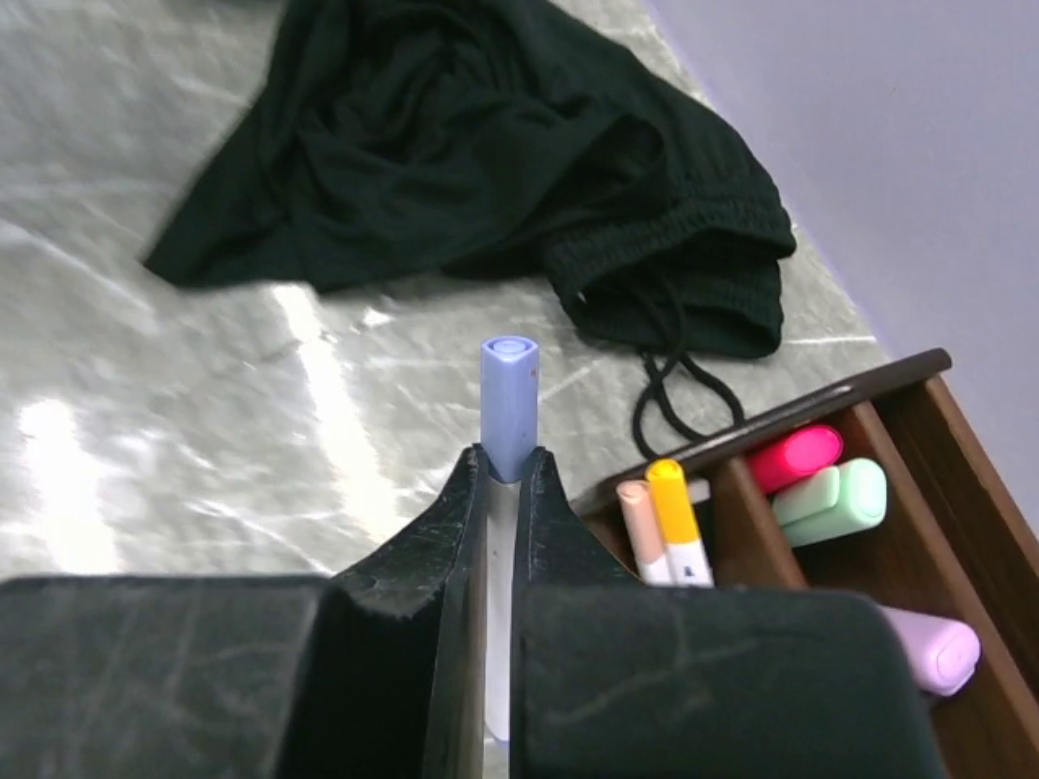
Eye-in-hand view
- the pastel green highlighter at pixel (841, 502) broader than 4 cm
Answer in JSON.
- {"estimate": false}
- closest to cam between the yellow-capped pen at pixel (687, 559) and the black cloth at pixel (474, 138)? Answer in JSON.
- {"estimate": "yellow-capped pen"}
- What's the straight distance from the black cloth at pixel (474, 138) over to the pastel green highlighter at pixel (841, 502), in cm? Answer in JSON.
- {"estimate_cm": 26.1}
